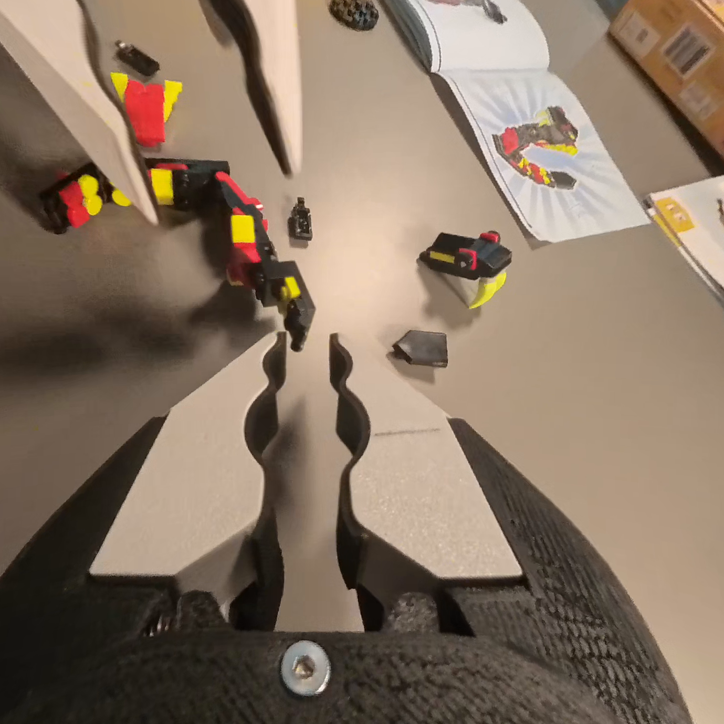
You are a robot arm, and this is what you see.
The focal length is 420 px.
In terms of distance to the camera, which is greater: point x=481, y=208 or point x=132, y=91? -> point x=481, y=208
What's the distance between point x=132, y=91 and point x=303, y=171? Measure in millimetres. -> 82
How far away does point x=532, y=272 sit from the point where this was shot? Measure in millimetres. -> 241
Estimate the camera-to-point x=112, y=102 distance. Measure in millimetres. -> 104
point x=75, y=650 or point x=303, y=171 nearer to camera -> point x=75, y=650
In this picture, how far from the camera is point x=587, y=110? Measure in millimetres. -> 327
